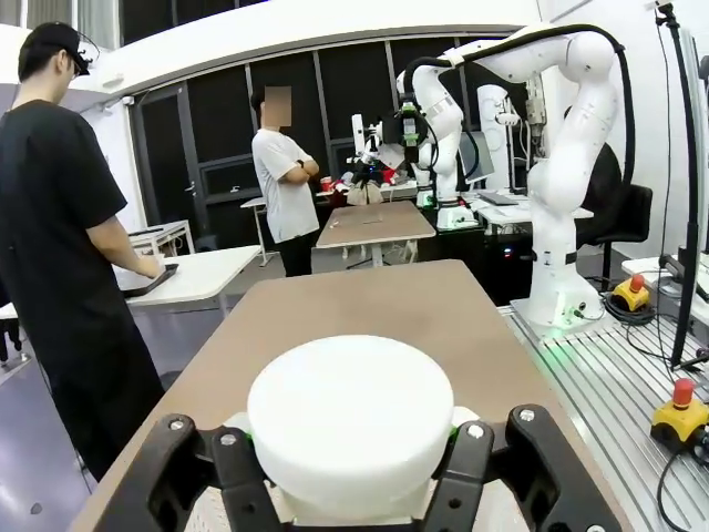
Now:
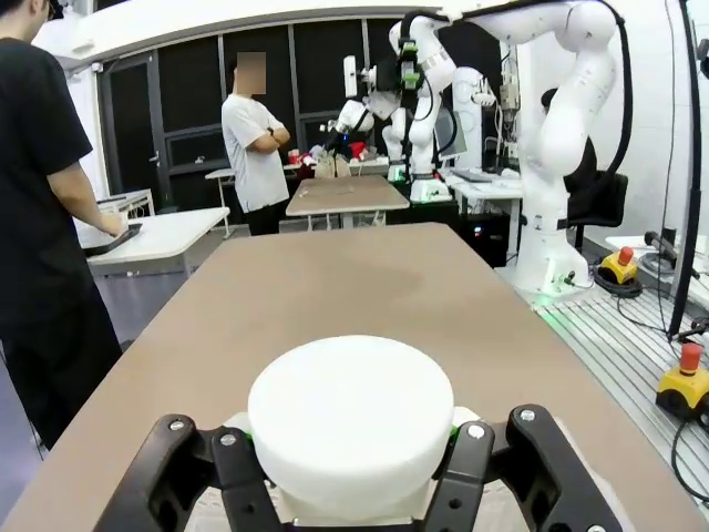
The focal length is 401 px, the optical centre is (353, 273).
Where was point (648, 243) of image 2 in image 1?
[662, 266]
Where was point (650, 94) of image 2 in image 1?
[671, 103]
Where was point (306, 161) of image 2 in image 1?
[338, 187]
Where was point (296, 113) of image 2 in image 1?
[326, 139]
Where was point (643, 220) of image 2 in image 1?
[672, 232]
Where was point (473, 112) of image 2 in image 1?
[500, 130]
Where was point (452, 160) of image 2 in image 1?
[482, 180]
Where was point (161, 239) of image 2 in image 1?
[196, 281]
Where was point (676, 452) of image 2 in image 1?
[663, 485]
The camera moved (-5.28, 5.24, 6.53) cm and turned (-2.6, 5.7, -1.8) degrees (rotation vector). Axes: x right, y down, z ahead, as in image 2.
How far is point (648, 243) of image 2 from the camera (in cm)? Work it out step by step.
Match in image 1: (662, 266)
Lens distortion: too large to triangulate
Estimated depth ≈ 95.3 cm
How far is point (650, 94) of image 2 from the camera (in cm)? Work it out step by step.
Match in image 1: (671, 103)
Lens distortion: too large to triangulate
Estimated depth ≈ 207.5 cm
